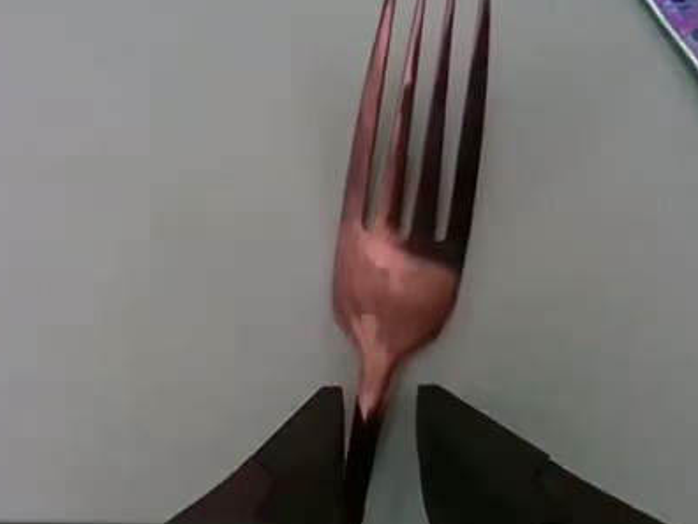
(1) Sharing only one half of the picture, right or left, which half would mostly leave out the iridescent handle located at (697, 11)?
Solution: left
(2) If this photo were rotated 180 degrees, would the iridescent handle end up right of centre?
Solution: no
